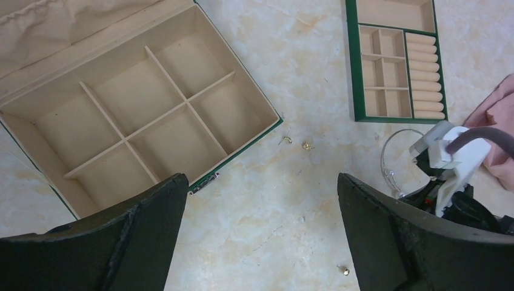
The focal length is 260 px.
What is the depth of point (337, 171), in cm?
38.0
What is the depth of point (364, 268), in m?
0.110
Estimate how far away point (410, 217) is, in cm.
8.3
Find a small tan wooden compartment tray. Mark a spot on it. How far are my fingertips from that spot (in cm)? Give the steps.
Where the fingertips would meet: at (261, 179), depth ≈ 14.9 cm
Small tan wooden compartment tray: at (142, 115), depth ≈ 32.0 cm
Ahead = object depth - fingertip depth = 32.0 - 14.9 = 17.1 cm
Right of the fingertips ≈ -14.6 cm
Down from the fingertips ≈ -5.6 cm
Distance = sqrt(ahead^2 + right^2 + down^2) = sqrt(17.1^2 + (-14.6)^2 + (-5.6)^2) = 23.2 cm
